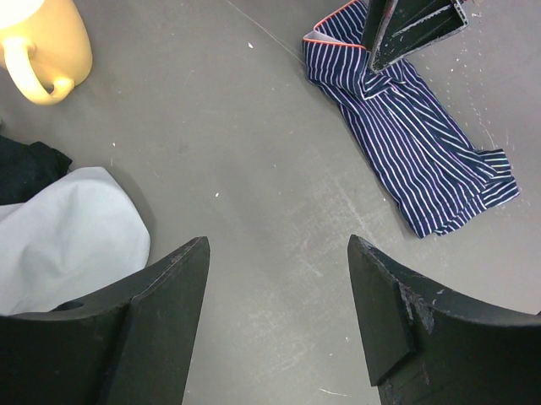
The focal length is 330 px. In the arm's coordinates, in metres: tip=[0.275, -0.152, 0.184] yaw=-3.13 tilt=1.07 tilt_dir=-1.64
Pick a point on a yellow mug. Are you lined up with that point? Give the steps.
Yellow mug: at (46, 54)
Going straight down, the gripper lands at: (254, 256)
Gap right in the image ≈ -0.161 m
Gap up in the image ≈ 0.145 m
Image right, in the arm's axes = (cos(yaw), sin(yaw)) = (cos(-3.13), sin(-3.13)) = (-1.000, -0.012)
Image up, in the arm's axes = (-sin(yaw), cos(yaw)) = (0.012, -1.000)
Move = gap right × image right + gap up × image up = -0.161 × (-1.000, -0.012) + 0.145 × (0.012, -1.000) = (0.163, -0.143) m
Goal = tip + move = (0.275, -0.152) + (0.163, -0.143) = (0.438, -0.295) m
Length of the move = √(0.163² + (-0.143)²) = 0.217 m
Lined up (within 0.02 m)? 0.217 ≥ 0.02, so no
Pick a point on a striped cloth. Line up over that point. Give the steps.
Striped cloth: at (442, 181)
Going straight down, the gripper lands at: (254, 256)
Gap right in the image ≈ 0.185 m
Gap up in the image ≈ 0.072 m
Image right, in the arm's axes = (cos(yaw), sin(yaw)) = (cos(-3.13), sin(-3.13)) = (-1.000, -0.012)
Image up, in the arm's axes = (-sin(yaw), cos(yaw)) = (0.012, -1.000)
Move = gap right × image right + gap up × image up = 0.185 × (-1.000, -0.012) + 0.072 × (0.012, -1.000) = (-0.184, -0.074) m
Goal = tip + move = (0.275, -0.152) + (-0.184, -0.074) = (0.091, -0.226) m
Length of the move = √((-0.184)² + (-0.074)²) = 0.198 m
Lined up before moving (within 0.02 m)? 0.198 ≥ 0.02, so no
